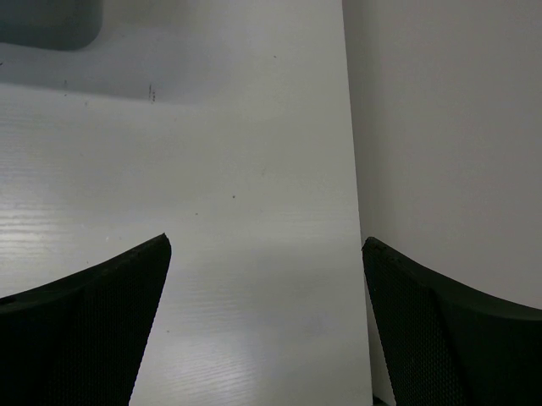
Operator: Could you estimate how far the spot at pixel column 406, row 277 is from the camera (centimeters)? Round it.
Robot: about 10 centimeters
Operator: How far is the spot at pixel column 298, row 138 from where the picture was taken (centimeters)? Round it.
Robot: about 37 centimeters
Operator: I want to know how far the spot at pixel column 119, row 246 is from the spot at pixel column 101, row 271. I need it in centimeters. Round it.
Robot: about 21 centimeters
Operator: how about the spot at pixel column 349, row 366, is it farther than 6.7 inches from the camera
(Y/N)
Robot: Y
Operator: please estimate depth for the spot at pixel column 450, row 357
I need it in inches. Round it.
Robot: about 3 inches
